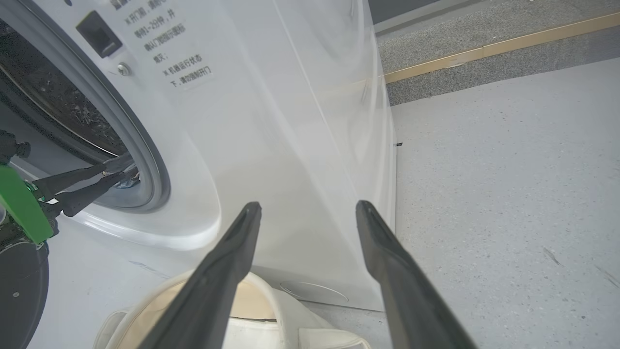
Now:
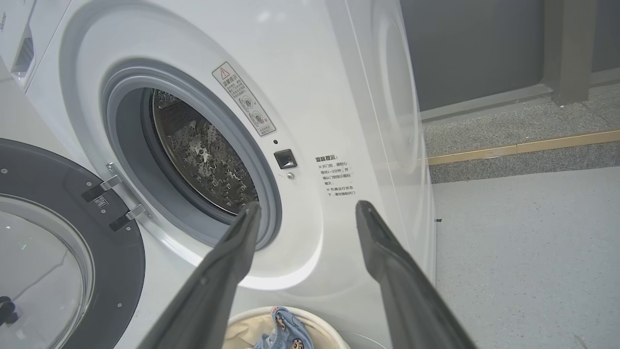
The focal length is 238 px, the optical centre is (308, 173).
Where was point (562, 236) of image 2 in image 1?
[530, 143]
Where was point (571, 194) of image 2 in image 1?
[539, 98]
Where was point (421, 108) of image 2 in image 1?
[374, 16]
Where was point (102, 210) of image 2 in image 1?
out of view
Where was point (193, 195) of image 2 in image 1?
[75, 145]
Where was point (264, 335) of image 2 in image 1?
hidden
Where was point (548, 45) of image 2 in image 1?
out of view
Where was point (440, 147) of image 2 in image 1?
[400, 60]
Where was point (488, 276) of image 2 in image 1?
[452, 195]
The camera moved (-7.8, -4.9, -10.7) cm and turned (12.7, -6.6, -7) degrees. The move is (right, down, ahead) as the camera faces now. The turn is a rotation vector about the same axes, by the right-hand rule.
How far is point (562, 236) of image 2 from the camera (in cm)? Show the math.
Same point in image 1: (530, 143)
Lens distortion: too large to triangulate
Depth ≈ 55.7 cm
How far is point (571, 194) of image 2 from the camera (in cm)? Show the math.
Same point in image 1: (539, 98)
Lens distortion: too large to triangulate
Depth ≈ 64.2 cm
